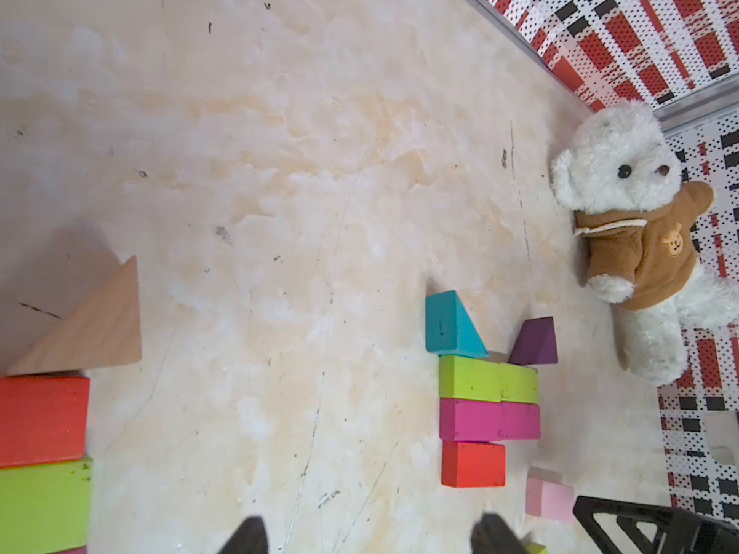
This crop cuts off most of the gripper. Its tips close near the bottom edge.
- What's the left-right separation from the fingertips to the pink brick at 549,497?
- Right: 15.9 centimeters.
- Along the gripper's pointing direction, how far is the fingertip plane from the pink brick at 549,497?
- 19.3 centimeters.
